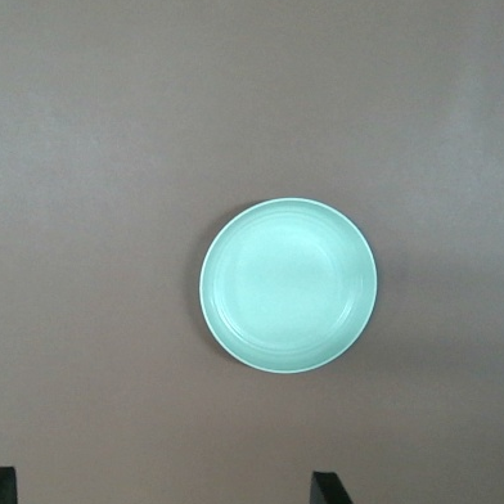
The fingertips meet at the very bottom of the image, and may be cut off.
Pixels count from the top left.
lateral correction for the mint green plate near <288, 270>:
Right
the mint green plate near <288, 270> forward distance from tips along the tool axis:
0.42 m
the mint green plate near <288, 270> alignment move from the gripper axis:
0.12 m to the right / 0.07 m up
